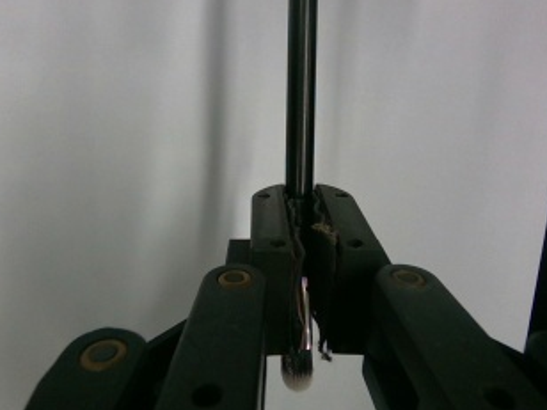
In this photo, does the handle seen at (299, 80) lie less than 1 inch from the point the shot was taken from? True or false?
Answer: False.
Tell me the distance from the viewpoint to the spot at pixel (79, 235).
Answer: About 6.1 inches.
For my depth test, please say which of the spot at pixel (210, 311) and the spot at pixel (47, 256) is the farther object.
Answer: The spot at pixel (47, 256).
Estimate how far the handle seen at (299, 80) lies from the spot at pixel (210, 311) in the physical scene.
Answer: About 2.3 inches.
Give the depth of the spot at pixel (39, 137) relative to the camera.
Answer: About 5.9 inches.
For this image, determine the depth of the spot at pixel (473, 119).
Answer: About 6.8 inches.
